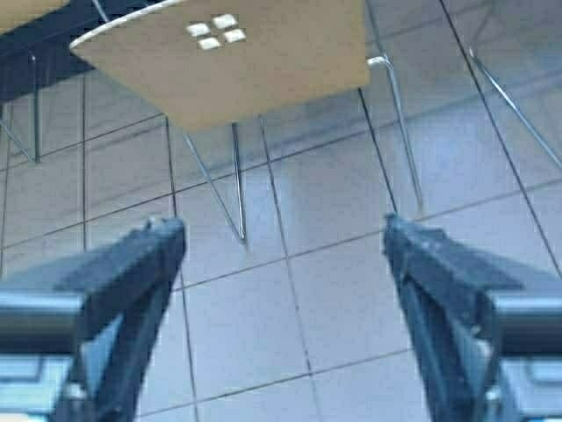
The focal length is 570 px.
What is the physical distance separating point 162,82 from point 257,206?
0.636 metres

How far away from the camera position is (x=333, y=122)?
1.490 metres

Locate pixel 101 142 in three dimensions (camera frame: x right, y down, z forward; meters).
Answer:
(-0.596, -0.158, 1.655)

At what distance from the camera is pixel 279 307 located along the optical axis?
134.6 centimetres

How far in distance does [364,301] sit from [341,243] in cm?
15.2

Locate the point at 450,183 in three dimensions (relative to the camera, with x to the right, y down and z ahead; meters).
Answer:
(0.329, -0.032, 1.310)

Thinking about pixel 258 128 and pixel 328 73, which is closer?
pixel 328 73

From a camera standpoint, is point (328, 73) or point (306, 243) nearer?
point (328, 73)

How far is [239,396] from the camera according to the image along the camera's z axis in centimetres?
129.4

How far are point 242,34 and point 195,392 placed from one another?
0.887 meters

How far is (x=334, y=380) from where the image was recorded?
4.093ft

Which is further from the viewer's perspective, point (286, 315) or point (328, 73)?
point (286, 315)

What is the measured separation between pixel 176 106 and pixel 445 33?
0.827 meters

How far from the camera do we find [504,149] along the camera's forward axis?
130.2 centimetres

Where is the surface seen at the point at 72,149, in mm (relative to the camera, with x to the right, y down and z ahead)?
(-686, -139, 1669)

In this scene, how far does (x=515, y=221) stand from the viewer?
4.052 feet

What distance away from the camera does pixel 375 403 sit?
3.957 feet

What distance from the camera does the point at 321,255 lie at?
1366mm

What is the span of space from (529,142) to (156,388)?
103.6 centimetres

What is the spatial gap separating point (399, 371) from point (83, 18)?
1441 mm

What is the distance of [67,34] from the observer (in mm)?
1854
